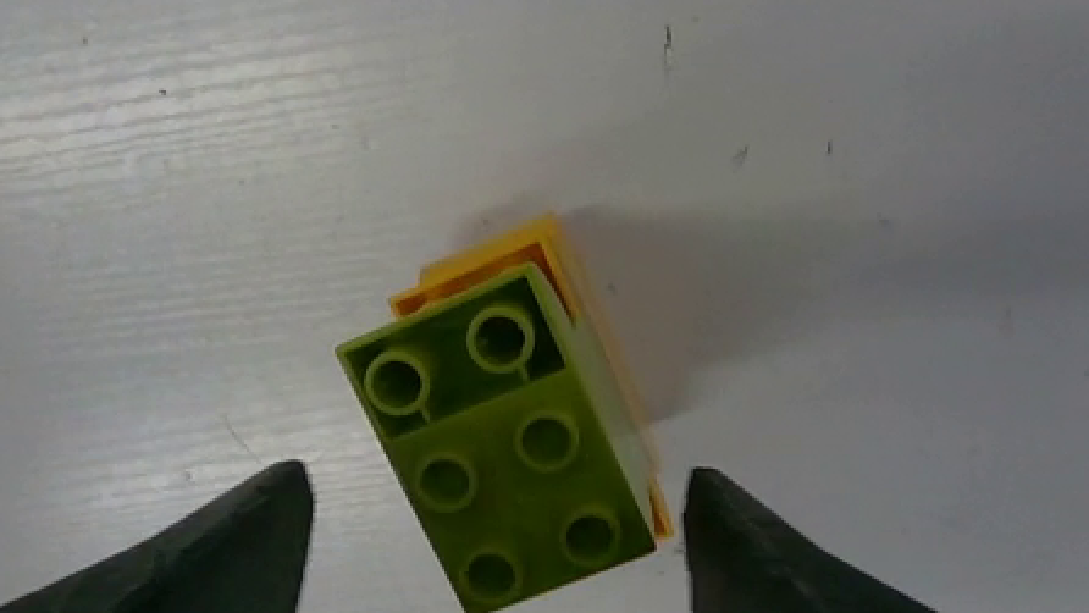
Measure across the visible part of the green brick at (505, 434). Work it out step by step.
Physical size: about 4.5 cm
Edges: (445, 301), (571, 579)
Size in the image = sqrt((571 - 445)^2 + (579 - 301)^2) = 305 px
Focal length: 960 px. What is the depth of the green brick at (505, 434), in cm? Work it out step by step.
Depth = focal length * physical size / size in the image = 960 * 4.5 / 305 = 14.2 cm
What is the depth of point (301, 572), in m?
0.15
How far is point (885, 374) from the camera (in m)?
0.23
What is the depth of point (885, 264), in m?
0.22
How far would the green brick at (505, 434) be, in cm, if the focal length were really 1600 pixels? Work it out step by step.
Depth = focal length * physical size / size in the image = 1600 * 4.5 / 305 = 23.6 cm
